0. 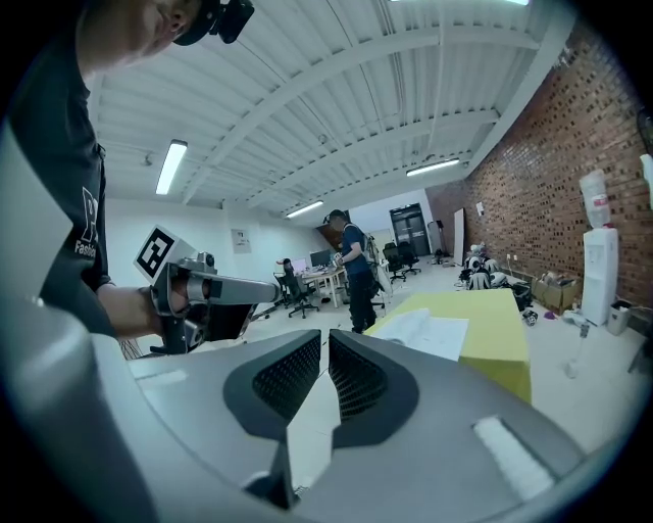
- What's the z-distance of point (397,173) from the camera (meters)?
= 3.50
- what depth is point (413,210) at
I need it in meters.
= 5.33
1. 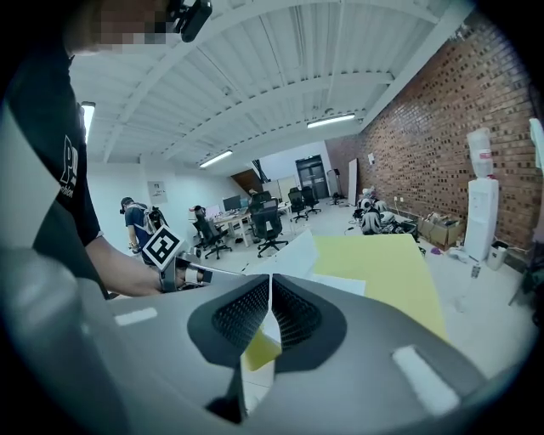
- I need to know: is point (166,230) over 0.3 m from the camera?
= no
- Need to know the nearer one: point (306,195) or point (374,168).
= point (374,168)
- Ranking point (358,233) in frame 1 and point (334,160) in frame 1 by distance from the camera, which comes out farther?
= point (334,160) in frame 1
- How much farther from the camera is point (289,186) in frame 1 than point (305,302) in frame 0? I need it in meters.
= 1.97
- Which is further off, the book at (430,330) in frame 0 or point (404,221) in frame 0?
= point (404,221) in frame 0
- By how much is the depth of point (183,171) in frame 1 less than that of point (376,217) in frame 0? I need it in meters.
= 2.07
